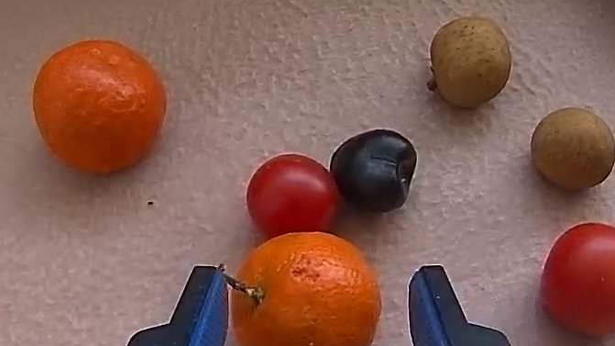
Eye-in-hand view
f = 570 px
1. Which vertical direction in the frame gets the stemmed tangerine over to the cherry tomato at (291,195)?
Up
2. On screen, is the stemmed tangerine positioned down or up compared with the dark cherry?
Down
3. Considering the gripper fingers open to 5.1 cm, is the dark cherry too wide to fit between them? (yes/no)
No
